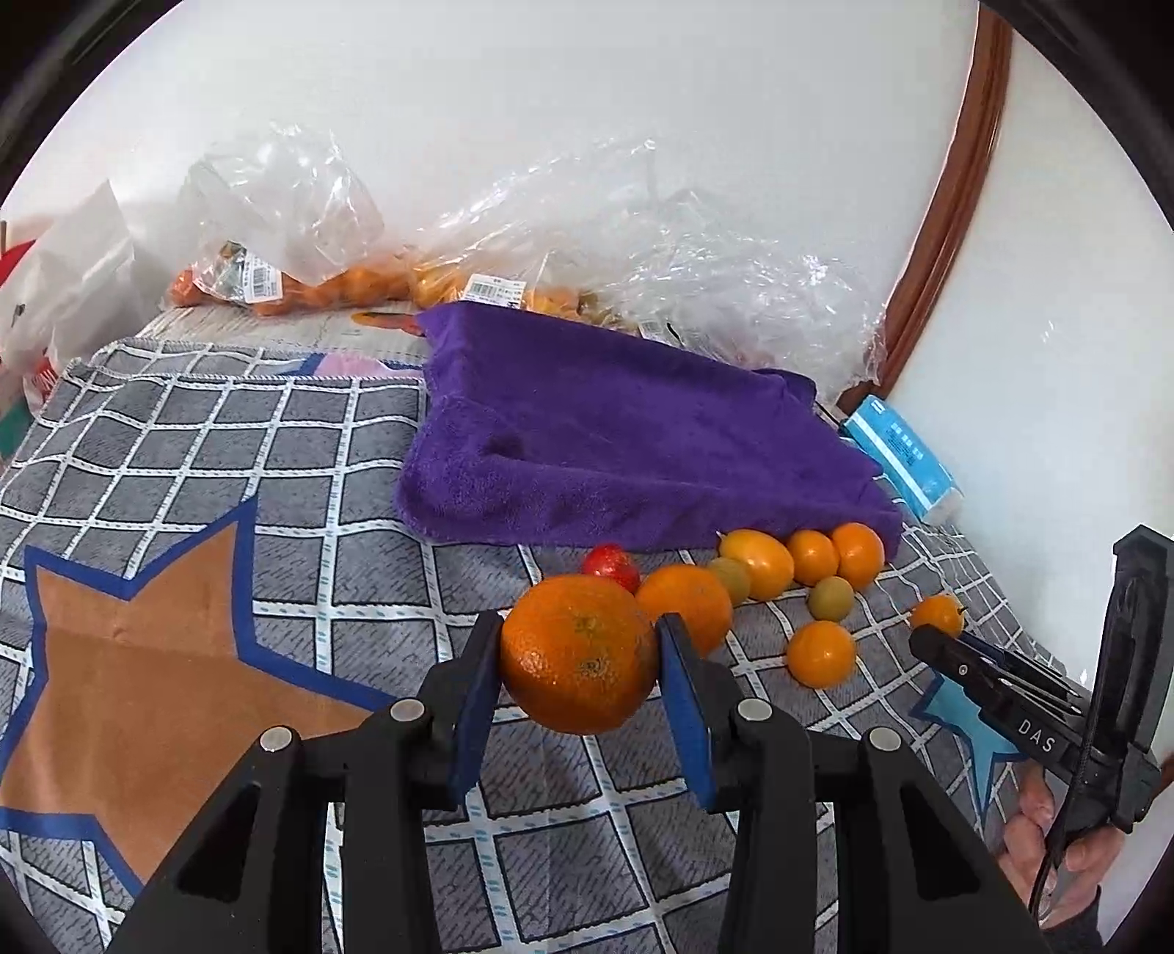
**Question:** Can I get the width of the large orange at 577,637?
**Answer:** The large orange at 577,637 is approximately 0.037 metres in width.

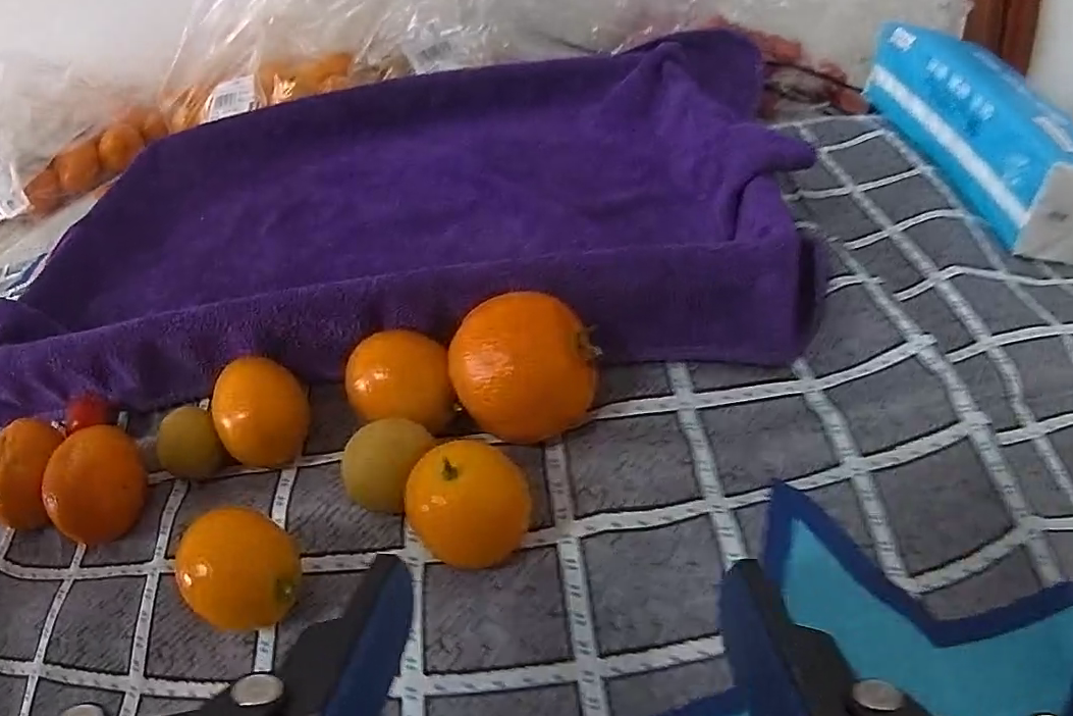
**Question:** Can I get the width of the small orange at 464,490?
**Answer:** The small orange at 464,490 is approximately 0.032 metres in width.

